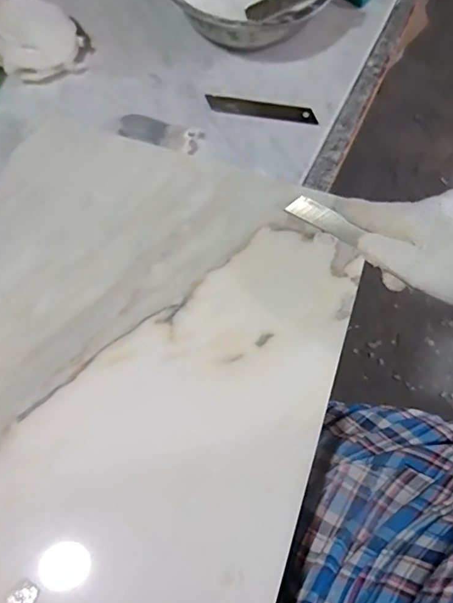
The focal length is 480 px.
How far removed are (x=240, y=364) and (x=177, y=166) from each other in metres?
0.180

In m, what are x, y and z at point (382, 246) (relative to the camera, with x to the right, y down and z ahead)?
(0.117, -0.040, 0.360)

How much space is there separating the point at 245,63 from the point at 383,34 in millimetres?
145

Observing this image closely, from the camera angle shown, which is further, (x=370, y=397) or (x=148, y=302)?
(x=370, y=397)

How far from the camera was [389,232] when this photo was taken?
0.354 meters

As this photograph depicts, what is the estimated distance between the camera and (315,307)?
14.61 inches

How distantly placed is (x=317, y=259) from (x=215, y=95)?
0.187m

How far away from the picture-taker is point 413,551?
0.977 ft

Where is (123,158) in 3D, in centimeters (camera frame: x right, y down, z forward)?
(-8.5, -11.7, 43.0)

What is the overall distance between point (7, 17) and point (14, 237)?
20.1 centimetres

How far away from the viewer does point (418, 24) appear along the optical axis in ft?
3.922

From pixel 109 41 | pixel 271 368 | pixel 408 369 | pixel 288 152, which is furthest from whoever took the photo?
pixel 408 369

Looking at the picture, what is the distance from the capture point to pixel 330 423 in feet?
1.394

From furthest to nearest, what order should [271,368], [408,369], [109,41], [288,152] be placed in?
[408,369], [109,41], [288,152], [271,368]

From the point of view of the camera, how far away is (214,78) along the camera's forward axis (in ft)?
1.531

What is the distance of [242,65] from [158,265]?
0.217 m

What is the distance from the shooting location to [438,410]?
1.154 meters

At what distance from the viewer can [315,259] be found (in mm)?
386

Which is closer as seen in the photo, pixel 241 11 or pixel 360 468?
pixel 360 468

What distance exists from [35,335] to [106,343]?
0.175ft

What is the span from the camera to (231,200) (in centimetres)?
41.3

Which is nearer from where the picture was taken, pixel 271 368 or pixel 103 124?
pixel 271 368

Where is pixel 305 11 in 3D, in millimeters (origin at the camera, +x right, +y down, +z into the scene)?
(68, -241, 430)
